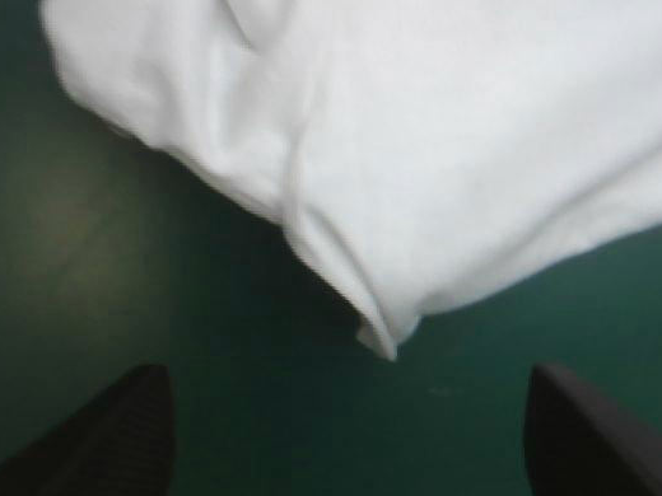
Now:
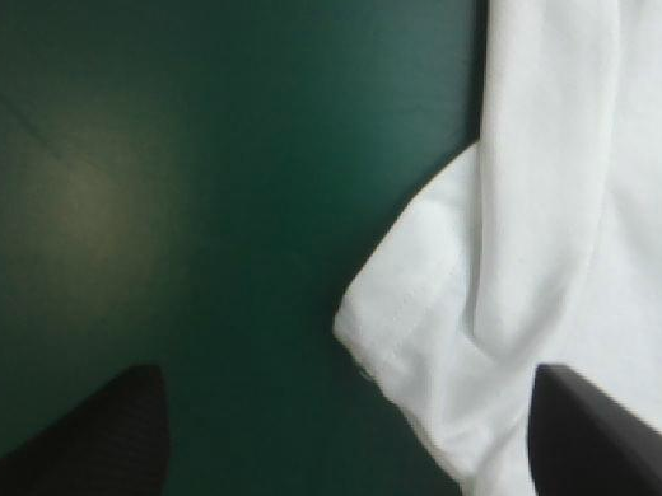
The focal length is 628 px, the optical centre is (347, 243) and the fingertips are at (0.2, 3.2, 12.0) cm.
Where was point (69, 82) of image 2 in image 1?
out of view
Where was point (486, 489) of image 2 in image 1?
[294, 204]
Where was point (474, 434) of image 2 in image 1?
[262, 146]
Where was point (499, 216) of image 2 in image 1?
out of view
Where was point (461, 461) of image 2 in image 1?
[256, 184]
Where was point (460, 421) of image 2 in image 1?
[239, 137]
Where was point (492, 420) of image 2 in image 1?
[277, 120]
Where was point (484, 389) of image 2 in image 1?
[255, 85]
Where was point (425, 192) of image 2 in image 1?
out of view
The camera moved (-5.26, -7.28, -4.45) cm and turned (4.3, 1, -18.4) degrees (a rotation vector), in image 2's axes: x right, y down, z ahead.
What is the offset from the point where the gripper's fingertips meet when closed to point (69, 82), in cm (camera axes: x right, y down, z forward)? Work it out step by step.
Same point in image 1: out of view, so can't triangulate
Depth by eye: about 20.2 cm
Right of the camera = (x - centre x) * depth / focal length = (69 - 347) * 20.2 / 628 = -8.9 cm
Down from the camera = (y - centre y) * depth / focal length = (82 - 243) * 20.2 / 628 = -5.2 cm
Offset = (right, down, depth) - fingertips = (-8.9, -5.2, 20.2) - (0.2, 3.2, 12.0) = (-9.1, -8.4, 8.2) cm
Between the fingers? no
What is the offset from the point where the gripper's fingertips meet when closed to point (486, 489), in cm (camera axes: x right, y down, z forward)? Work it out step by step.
Same point in image 1: (294, 204)
Lens distortion: small
With the camera's turn undone = (294, 204) rotated by (-4.3, -1, 18.4) degrees = (291, 234)
Parallax in y = 234 - 489 = -255 px
Pixels from centre = 234 - 243 = -9 px
Depth = (focal length * move down - pixels from centre * move ahead) / parallax = (628 * (-7.28) - (-9) * (-4.45)) / (-255) = (-4571.84 - 40.05) / (-255) = -4611.89 / (-255) = 18.1 cm
Right of the camera = (x - centre x) * depth / focal length = (486 - 347) * 18.1 / 628 = 4.0 cm
Down from the camera = (y - centre y) * depth / focal length = (489 - 243) * 18.1 / 628 = 7.1 cm
Offset = (right, down, depth) - fingertips = (4.0, 7.1, 18.1) - (0.2, 3.2, 12.0) = (3.8, 3.9, 6.1) cm
Between the fingers? no
